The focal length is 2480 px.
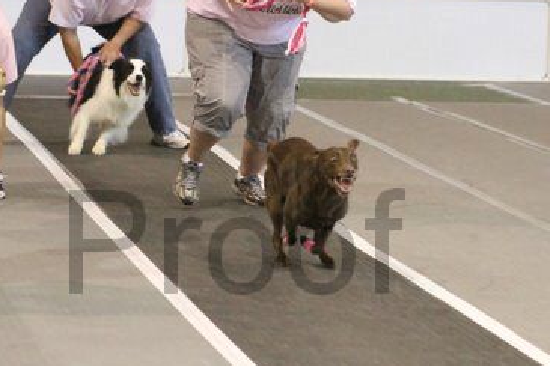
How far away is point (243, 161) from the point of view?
1158 centimetres

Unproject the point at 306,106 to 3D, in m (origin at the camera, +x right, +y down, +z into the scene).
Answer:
(0.22, -0.54, 17.55)

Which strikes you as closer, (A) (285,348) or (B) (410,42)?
(A) (285,348)

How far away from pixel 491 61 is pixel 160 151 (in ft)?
23.8

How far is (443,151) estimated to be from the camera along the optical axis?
47.5ft

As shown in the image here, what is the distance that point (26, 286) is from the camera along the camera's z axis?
29.4 ft

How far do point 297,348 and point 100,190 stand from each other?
4.30 meters

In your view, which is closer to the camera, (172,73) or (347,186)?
(347,186)

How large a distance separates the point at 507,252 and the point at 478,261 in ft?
1.00

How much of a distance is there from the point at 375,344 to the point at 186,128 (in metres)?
7.63

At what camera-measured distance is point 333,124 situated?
16.1 m

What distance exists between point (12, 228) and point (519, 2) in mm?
10823

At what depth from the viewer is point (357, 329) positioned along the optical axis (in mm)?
8305

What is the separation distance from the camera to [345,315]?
8.57 meters

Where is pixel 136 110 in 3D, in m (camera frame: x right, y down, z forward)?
(-0.78, -0.41, 14.00)

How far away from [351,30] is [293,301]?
38.4 ft

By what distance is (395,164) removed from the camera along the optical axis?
1363 centimetres

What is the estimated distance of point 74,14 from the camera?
42.4ft

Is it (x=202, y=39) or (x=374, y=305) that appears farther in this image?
(x=202, y=39)

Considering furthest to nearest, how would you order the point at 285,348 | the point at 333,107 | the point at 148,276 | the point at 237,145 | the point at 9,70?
the point at 333,107, the point at 237,145, the point at 9,70, the point at 148,276, the point at 285,348

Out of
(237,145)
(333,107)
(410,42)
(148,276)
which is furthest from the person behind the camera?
(410,42)

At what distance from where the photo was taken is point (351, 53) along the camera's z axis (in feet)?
67.1

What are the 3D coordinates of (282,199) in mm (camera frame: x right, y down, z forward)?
(29, 65, 9702)
